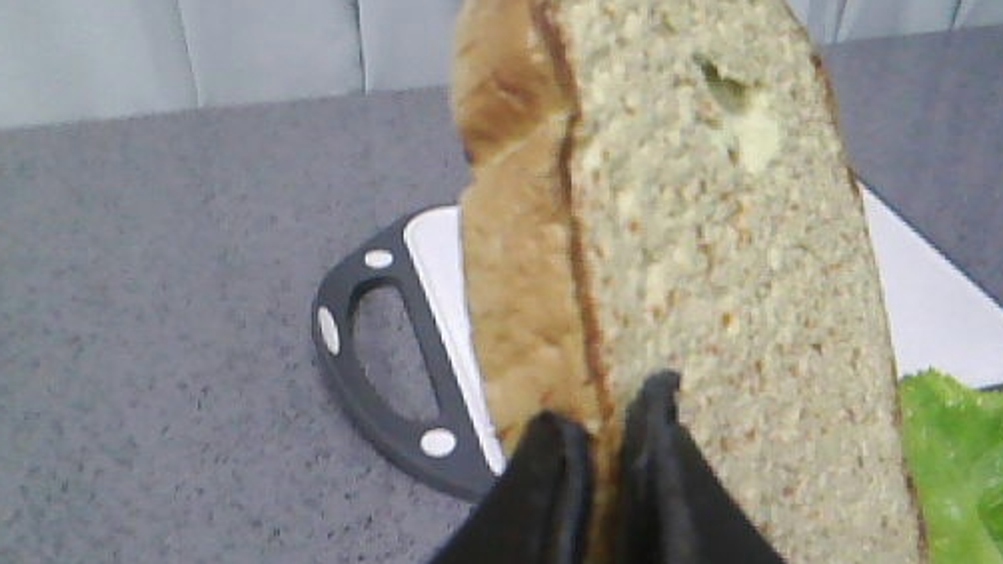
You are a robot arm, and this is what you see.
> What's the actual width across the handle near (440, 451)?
60mm
